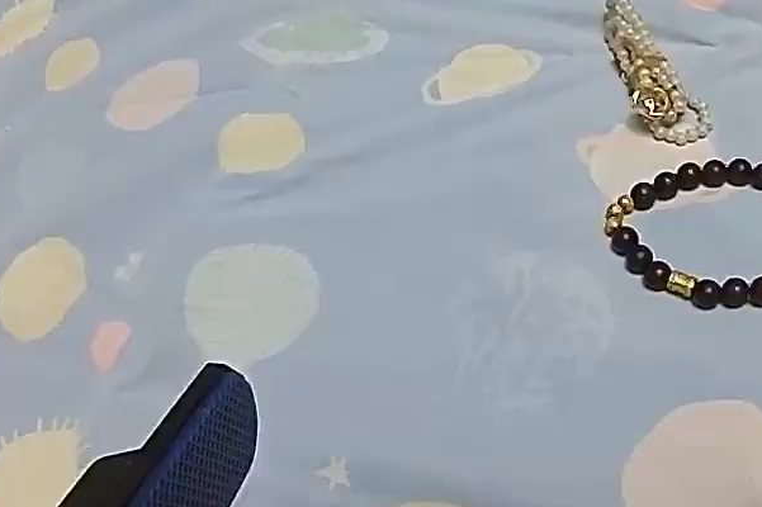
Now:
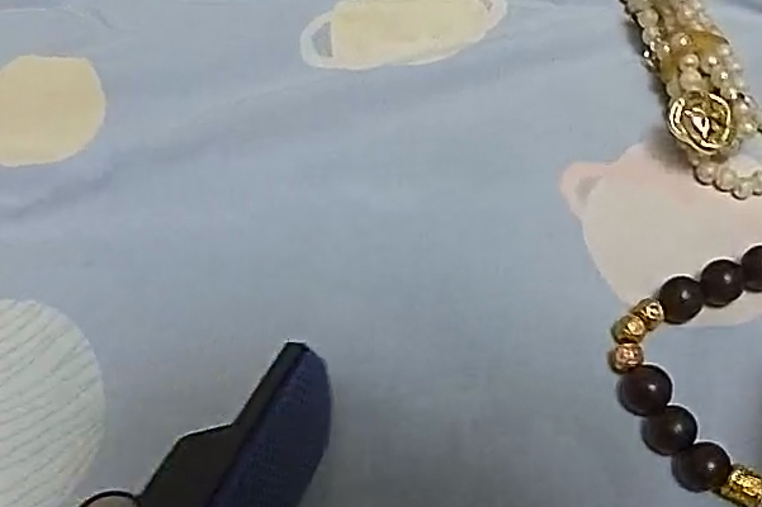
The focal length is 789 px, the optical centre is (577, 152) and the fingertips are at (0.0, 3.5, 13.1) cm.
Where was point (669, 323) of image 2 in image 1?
[638, 208]
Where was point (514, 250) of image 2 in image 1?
[550, 184]
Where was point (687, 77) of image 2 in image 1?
[643, 82]
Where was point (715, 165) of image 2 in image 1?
[663, 128]
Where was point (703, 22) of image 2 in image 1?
[651, 50]
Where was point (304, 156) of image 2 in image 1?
[430, 151]
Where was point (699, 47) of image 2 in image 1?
[649, 64]
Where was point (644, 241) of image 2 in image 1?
[625, 172]
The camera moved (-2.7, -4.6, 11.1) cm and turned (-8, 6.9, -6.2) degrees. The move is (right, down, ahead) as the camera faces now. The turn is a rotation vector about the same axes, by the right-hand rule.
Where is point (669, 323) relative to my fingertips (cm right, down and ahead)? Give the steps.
Same point in image 1: (638, 208)
Lens distortion: small
Corrected for the turn = (638, 208) rotated by (8, -6.9, 6.2) degrees = (542, 99)
Shift in y = 99 - 323 = -224 px
Pixels from centre = 99 - 152 = -53 px
Depth = (focal length * move down - pixels from centre * move ahead) / shift = (789 * (-4.6) - (-53) * 11.1) / (-224) = (-3629.4 - (-588.3)) / (-224) = -3041.1 / (-224) = 13.6 cm
Right of the camera = (x - centre x) * depth / focal length = (669 - 577) * 13.6 / 789 = 1.6 cm
Down from the camera = (y - centre y) * depth / focal length = (323 - 152) * 13.6 / 789 = 2.9 cm
Offset = (right, down, depth) - fingertips = (1.6, 2.9, 13.6) - (0.0, 3.5, 13.1) = (1.6, -0.6, 0.5) cm
Is that point where the fingertips would close? maybe
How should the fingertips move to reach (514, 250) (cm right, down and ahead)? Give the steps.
Same point in image 1: (550, 184)
Lens distortion: small
Corrected for the turn = (550, 184) rotated by (8, -6.9, 6.2) degrees = (456, 65)
Shift in y = 65 - 250 = -185 px
Pixels from centre = 65 - 152 = -87 px
Depth = (focal length * move down - pixels from centre * move ahead) / shift = (789 * (-4.6) - (-87) * 11.1) / (-185) = (-3629.4 - (-965.7)) / (-185) = -2663.7 / (-185) = 14.4 cm
Right of the camera = (x - centre x) * depth / focal length = (514 - 577) * 14.4 / 789 = -1.1 cm
Down from the camera = (y - centre y) * depth / focal length = (250 - 152) * 14.4 / 789 = 1.8 cm
Offset = (right, down, depth) - fingertips = (-1.1, 1.8, 14.4) - (0.0, 3.5, 13.1) = (-1.1, -1.7, 1.3) cm
Is that point where the fingertips would close? no
